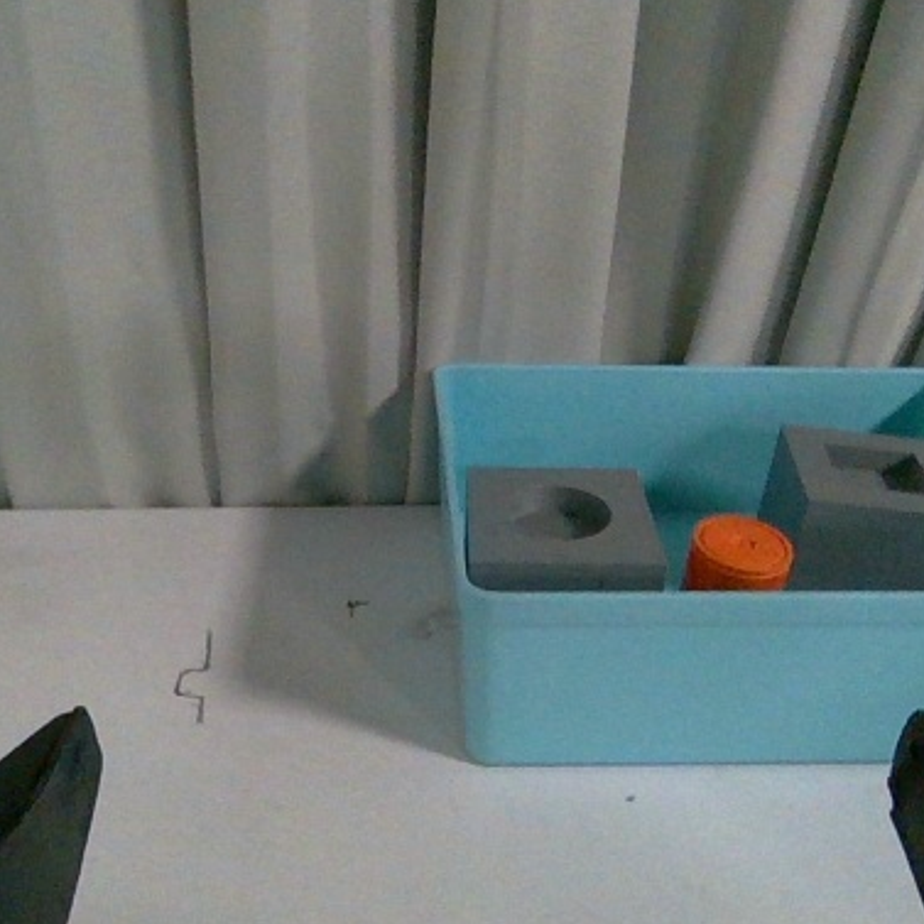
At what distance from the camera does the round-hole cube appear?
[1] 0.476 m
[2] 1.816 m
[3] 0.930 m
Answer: 1
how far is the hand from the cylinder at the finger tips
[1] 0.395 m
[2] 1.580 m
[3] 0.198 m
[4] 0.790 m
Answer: 1
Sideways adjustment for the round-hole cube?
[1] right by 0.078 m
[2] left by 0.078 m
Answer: 1
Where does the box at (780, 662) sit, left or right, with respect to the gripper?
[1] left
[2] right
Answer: 2
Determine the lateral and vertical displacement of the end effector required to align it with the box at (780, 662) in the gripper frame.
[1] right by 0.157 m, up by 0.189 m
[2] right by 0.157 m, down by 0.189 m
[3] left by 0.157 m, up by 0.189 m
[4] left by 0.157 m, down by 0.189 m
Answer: 2
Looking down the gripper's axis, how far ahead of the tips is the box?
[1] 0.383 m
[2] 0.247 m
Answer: 2
